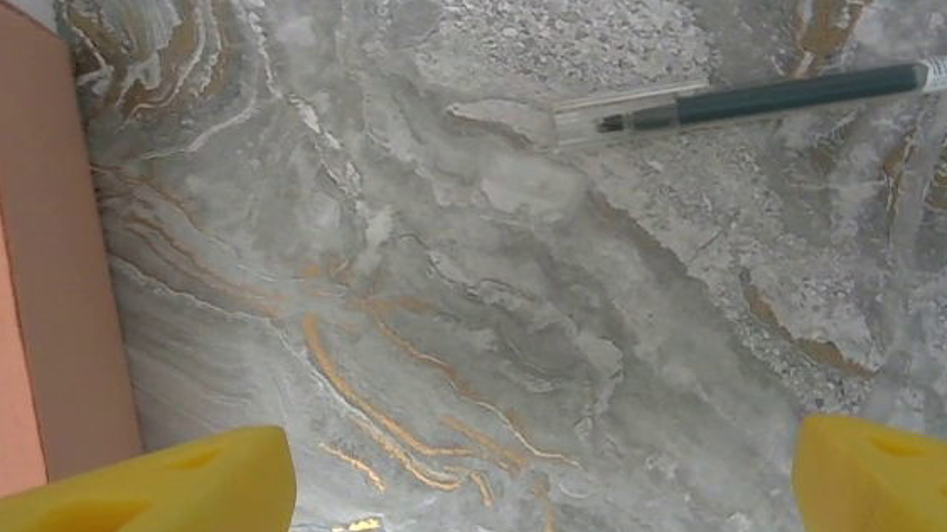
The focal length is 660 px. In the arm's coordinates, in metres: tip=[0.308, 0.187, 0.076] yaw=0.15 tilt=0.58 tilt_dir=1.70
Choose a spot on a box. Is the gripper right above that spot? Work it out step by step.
Box: at (64, 399)
Spot straight below the gripper: (540, 389)
Error right in the picture ~ -0.089 m
Error up in the picture ~ 0.003 m
Picture right, in the arm's axes = (cos(yaw), sin(yaw)) = (cos(0.15), sin(0.15)) = (0.989, 0.149)
Picture up, in the arm's axes = (-sin(yaw), cos(yaw)) = (-0.149, 0.989)
Move = error right * picture right + error up * picture up = -0.089 * (0.989, 0.149) + 0.003 * (-0.149, 0.989) = (-0.088, -0.010) m
Goal = tip + move = (0.308, 0.187) + (-0.088, -0.010) = (0.220, 0.177) m
Distance to move = sqrt((-0.088)**2 + (-0.010)**2) = 0.089 m
Lined up (within 0.02 m)? 0.089 >= 0.02, so no
